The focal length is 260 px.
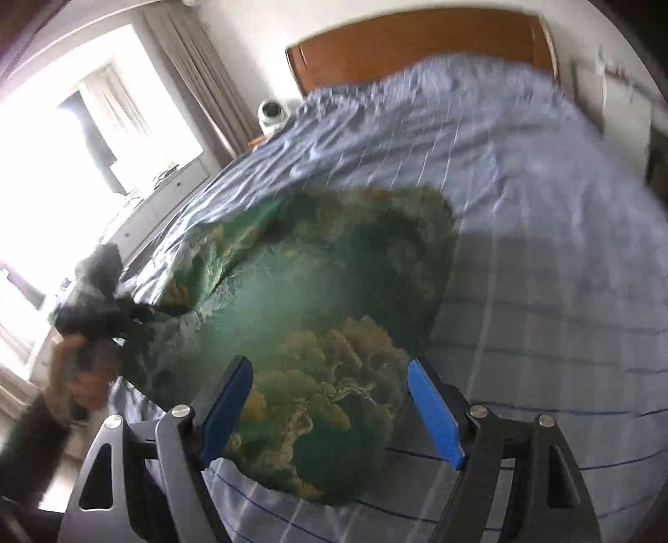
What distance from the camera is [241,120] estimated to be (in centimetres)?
193.6

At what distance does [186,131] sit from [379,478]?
8.200 ft

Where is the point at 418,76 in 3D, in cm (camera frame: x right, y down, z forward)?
(46.8, -110.1, 93.5)

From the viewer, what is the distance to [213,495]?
0.202 metres

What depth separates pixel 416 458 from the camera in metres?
0.154

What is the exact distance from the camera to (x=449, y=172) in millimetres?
427

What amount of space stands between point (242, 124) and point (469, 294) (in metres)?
2.499

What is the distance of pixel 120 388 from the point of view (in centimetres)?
35.0

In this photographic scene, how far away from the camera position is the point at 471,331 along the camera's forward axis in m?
0.214

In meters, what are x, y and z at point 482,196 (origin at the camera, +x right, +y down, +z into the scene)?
(0.256, -0.153, 0.352)

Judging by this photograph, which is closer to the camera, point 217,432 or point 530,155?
point 217,432

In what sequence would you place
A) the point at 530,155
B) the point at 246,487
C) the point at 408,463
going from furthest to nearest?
the point at 530,155 → the point at 246,487 → the point at 408,463

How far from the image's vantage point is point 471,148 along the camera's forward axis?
46.6 centimetres

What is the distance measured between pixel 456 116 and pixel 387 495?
97.5cm

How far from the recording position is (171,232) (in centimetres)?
74.4

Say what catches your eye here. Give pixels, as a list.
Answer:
- wooden headboard (418, 46)

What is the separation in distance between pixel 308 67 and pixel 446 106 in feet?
3.994

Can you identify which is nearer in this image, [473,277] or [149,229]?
[473,277]
